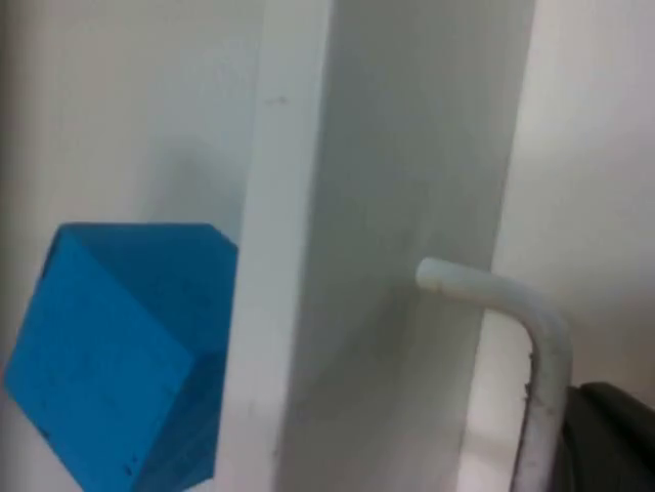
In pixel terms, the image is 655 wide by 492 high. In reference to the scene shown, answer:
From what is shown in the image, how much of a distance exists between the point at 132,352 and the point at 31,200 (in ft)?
0.443

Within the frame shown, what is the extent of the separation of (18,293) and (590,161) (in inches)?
8.27

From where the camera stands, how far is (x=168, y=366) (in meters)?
0.123

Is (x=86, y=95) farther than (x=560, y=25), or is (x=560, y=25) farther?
(x=86, y=95)

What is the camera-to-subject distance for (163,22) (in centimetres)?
19.0

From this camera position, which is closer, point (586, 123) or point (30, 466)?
point (586, 123)

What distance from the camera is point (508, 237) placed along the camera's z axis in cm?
14.1

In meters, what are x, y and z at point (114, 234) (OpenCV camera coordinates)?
(-0.051, -0.005, 0.147)

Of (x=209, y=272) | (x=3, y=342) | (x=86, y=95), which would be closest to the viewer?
(x=209, y=272)

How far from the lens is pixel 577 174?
13.3 cm

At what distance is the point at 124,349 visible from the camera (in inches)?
5.12

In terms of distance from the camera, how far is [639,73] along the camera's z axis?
0.124m

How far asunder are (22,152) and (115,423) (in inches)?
5.55

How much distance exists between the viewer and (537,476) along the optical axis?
10.1 cm

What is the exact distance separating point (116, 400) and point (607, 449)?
9.4 cm

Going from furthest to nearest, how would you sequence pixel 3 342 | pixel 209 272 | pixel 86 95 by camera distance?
pixel 3 342 > pixel 86 95 > pixel 209 272

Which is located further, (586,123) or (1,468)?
(1,468)

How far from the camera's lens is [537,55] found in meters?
0.136

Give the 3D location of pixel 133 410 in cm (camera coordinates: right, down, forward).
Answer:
(-4.0, 3.1, 12.9)

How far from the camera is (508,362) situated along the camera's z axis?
137 mm

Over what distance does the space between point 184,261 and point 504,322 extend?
76mm

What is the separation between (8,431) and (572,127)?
23.3 cm

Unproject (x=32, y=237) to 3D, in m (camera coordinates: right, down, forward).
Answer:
(-0.112, -0.008, 0.238)
